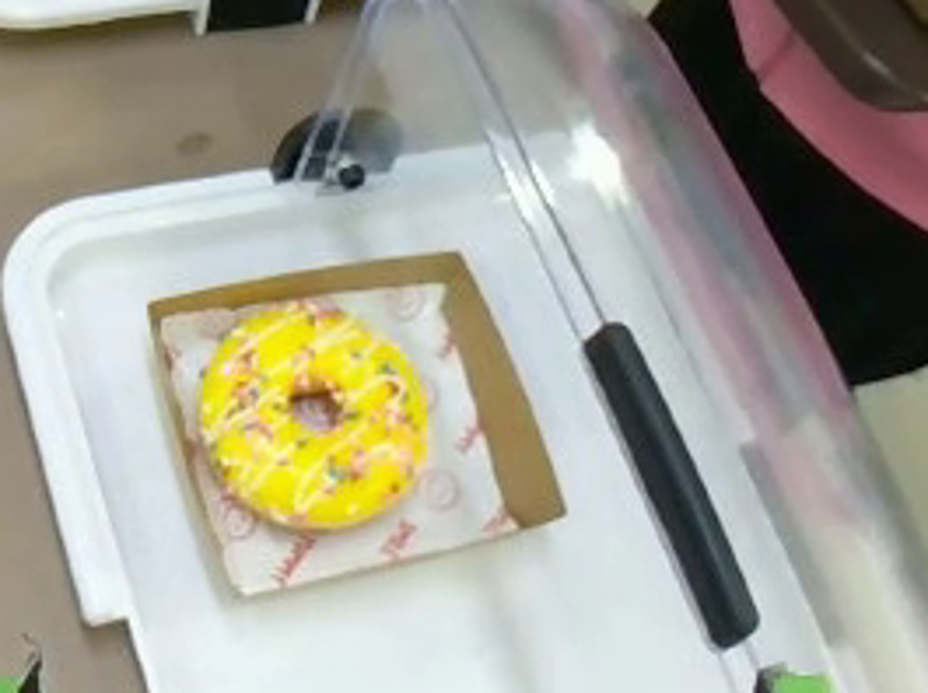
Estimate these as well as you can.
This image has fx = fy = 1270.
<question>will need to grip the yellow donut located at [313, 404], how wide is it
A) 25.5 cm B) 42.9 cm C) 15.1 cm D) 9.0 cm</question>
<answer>D) 9.0 cm</answer>
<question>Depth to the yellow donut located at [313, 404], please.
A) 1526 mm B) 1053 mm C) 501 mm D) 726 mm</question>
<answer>C) 501 mm</answer>
